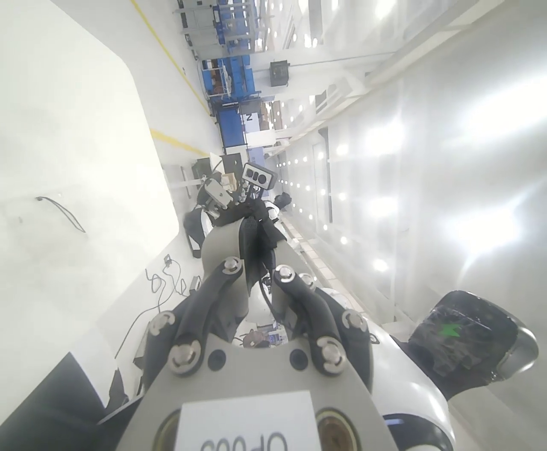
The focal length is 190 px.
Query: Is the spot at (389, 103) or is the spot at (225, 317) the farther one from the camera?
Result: The spot at (389, 103).
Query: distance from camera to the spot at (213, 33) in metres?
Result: 4.32 m.
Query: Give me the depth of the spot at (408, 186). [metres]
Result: 4.03 m.
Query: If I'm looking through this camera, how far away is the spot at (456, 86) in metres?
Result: 3.14 m.
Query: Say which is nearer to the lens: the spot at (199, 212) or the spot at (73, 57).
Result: The spot at (73, 57).
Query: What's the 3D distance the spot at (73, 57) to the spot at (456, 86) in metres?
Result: 4.90 m.
